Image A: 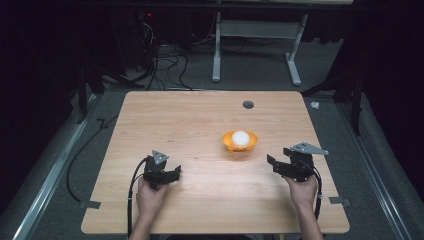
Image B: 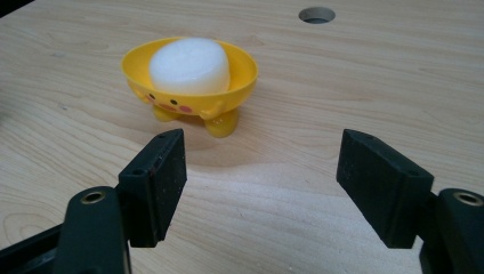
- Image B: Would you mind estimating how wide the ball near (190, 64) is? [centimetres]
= 6.4
